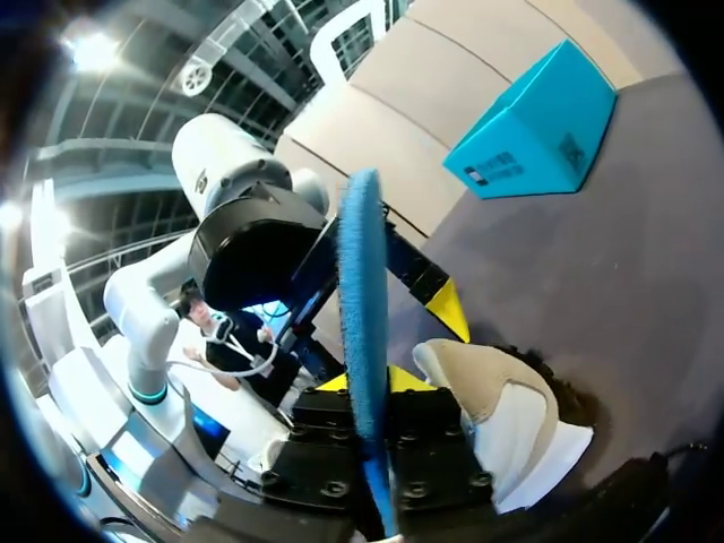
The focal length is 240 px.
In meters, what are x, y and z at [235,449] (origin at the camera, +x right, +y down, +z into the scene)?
(-1.577, 1.903, 1.775)

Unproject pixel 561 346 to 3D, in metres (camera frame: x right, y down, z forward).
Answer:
(0.149, 0.055, 0.145)

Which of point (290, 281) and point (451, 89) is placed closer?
point (290, 281)

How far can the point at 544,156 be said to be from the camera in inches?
8.67

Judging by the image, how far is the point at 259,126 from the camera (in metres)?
4.443

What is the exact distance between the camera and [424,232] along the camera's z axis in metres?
1.555

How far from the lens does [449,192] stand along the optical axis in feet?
5.169

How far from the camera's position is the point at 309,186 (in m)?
0.328

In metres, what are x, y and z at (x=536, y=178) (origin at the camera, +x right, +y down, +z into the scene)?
(0.238, -0.150, 0.276)

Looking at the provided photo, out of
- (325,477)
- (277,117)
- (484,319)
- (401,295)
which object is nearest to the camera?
(325,477)

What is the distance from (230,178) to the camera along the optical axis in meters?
0.147

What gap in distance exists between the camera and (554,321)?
167 millimetres

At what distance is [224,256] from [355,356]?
0.080 metres

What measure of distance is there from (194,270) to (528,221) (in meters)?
0.392

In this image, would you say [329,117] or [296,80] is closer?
[329,117]

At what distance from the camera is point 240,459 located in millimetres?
1741

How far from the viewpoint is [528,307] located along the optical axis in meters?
0.210

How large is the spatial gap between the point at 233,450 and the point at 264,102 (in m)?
6.459

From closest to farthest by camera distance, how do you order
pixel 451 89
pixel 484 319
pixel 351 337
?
pixel 351 337
pixel 484 319
pixel 451 89

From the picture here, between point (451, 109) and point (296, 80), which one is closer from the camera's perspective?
point (451, 109)

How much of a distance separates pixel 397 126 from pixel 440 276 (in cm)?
178.6

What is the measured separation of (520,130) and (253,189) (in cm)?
29.8

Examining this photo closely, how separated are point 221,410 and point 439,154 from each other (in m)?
3.229
